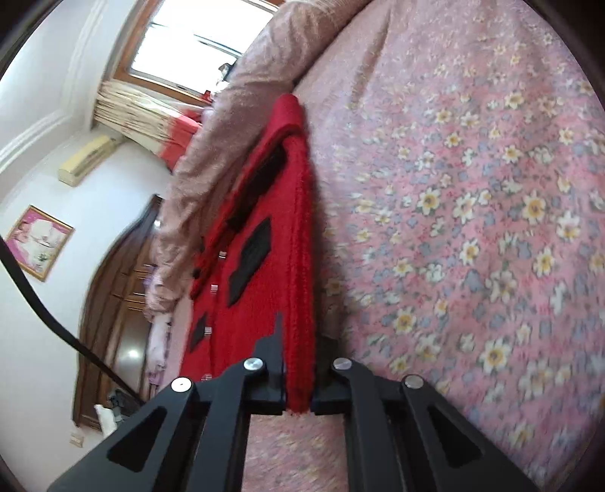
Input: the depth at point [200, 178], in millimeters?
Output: Approx. 556 mm.
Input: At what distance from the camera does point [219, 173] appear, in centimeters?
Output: Approx. 54.4 cm.
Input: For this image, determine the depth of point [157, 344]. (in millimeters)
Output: Approx. 918 mm.
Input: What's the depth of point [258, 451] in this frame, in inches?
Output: Approx. 5.4 in.
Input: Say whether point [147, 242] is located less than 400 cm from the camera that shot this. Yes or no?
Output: Yes.
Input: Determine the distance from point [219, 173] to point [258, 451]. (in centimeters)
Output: Approx. 57.5 cm.
